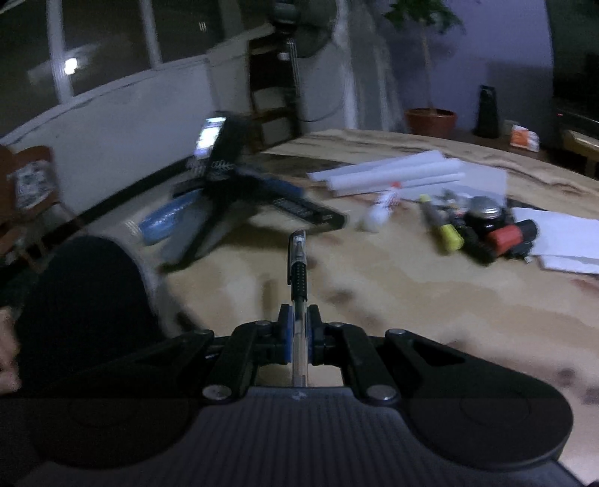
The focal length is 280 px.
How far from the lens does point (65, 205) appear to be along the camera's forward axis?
1660mm

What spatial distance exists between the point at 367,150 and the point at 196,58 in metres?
2.356

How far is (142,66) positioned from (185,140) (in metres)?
0.838

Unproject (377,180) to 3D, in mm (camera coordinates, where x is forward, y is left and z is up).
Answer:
(390, -112, 93)

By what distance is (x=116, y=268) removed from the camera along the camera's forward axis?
0.257 metres

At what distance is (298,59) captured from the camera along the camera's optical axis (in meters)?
1.235

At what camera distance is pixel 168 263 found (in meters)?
0.308

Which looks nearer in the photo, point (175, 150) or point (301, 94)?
point (301, 94)

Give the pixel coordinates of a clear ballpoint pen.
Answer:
(298, 269)

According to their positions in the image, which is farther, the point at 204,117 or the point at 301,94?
the point at 204,117

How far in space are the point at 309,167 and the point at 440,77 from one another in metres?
1.276

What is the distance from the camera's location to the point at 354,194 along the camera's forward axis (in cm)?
41.1

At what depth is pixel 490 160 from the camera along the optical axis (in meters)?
0.474

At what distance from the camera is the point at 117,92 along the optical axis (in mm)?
1691

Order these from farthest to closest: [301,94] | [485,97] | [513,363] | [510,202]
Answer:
[301,94] → [485,97] → [510,202] → [513,363]

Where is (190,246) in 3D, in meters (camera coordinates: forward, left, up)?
(0.310, 0.128, -0.003)

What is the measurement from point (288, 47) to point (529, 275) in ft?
4.140

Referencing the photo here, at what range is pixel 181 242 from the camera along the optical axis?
1.000 feet
